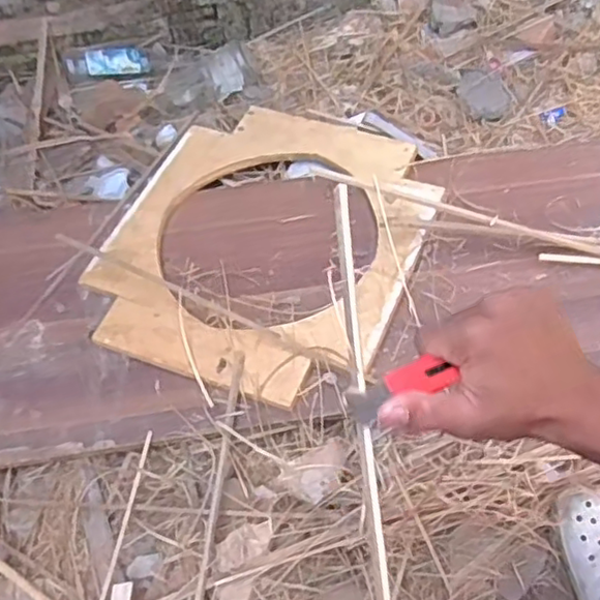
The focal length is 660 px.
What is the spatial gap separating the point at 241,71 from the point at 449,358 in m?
1.023

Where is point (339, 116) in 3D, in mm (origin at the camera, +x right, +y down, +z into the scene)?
(78, -315, 1183)

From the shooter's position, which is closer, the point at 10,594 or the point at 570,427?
the point at 570,427

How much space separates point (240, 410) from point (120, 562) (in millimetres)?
230

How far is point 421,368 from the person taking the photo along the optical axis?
36.8 centimetres

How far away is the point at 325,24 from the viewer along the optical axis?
1358 millimetres

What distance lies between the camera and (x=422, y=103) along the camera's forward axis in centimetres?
117.9

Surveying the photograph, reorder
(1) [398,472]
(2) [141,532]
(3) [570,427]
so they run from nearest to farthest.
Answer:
1. (3) [570,427]
2. (1) [398,472]
3. (2) [141,532]

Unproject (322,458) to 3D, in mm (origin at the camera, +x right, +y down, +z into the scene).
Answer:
(32, 201, 821)

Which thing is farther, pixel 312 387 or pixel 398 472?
pixel 312 387

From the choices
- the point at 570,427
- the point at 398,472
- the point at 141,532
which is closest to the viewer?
the point at 570,427

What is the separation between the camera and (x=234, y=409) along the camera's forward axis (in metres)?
0.880

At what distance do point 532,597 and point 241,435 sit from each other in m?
0.413

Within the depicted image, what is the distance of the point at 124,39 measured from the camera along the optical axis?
134.1cm

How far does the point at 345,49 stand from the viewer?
1.299m

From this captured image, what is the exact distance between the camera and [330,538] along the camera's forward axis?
781mm

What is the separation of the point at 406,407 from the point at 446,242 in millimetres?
678

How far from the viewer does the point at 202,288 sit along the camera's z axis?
0.990 metres

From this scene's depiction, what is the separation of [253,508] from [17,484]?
325mm

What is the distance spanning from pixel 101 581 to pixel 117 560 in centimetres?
3.2

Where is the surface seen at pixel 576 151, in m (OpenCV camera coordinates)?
(0.447, -0.235, 1.030)

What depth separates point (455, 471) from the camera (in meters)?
0.793

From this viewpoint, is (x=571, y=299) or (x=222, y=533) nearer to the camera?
(x=222, y=533)
